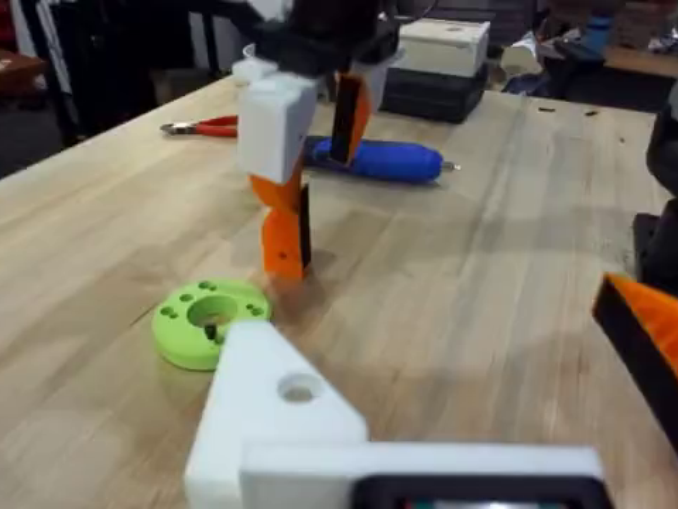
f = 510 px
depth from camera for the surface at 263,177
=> 0.336 m
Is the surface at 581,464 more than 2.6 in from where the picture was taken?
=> yes
